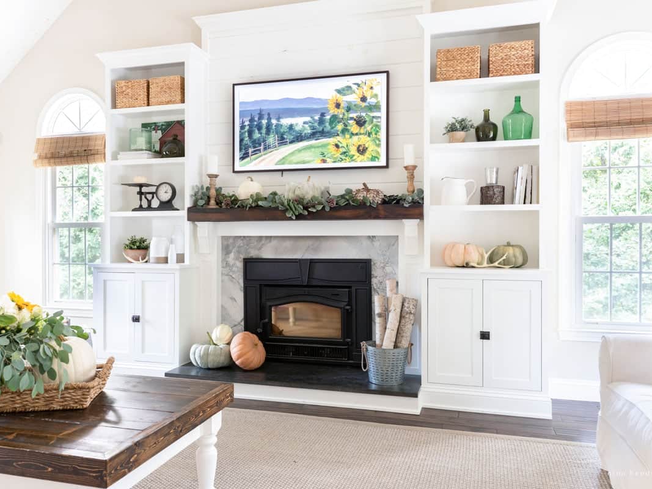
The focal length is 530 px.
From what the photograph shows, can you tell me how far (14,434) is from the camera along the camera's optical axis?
1.60 metres

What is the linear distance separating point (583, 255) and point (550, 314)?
0.48 m

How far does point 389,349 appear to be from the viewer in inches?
139

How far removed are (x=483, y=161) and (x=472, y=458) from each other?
2.11m

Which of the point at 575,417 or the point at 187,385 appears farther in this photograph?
the point at 575,417

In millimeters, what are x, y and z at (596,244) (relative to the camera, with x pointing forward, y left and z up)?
(3776, -1913, -2)

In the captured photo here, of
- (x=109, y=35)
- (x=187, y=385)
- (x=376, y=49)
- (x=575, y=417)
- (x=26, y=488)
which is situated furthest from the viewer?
(x=109, y=35)

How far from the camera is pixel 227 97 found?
4.30 meters

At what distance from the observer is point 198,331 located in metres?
4.32

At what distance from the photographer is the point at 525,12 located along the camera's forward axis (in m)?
3.42

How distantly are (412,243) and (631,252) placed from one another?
1.50 meters

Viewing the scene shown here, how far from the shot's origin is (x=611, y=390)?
234 cm

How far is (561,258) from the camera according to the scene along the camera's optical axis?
376 cm

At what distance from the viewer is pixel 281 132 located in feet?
13.5

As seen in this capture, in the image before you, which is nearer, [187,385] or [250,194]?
[187,385]

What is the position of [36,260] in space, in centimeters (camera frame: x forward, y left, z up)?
(497, 277, -15)

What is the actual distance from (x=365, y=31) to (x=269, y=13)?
77 centimetres

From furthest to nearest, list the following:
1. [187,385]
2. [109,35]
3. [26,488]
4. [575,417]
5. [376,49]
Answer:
[109,35] > [376,49] > [575,417] > [187,385] > [26,488]

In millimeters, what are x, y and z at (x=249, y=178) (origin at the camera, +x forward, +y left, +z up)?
(4131, 602, 522)

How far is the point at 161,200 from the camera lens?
14.3 ft

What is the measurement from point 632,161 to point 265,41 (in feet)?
9.38

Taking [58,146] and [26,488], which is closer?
[26,488]

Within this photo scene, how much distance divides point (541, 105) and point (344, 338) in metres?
2.13
